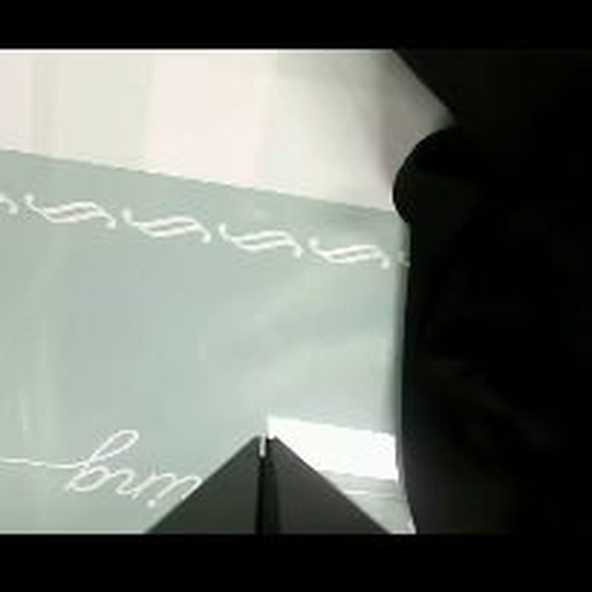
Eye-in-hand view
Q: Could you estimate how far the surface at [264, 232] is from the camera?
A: 26.7cm.
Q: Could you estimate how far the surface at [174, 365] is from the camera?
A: 28.7cm.
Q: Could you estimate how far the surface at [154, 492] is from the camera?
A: 31.5cm.
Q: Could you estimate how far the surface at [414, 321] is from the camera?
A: 28.1cm.
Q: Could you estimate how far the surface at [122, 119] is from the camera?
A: 24.1cm.
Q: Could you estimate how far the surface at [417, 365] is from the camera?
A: 28.4cm.
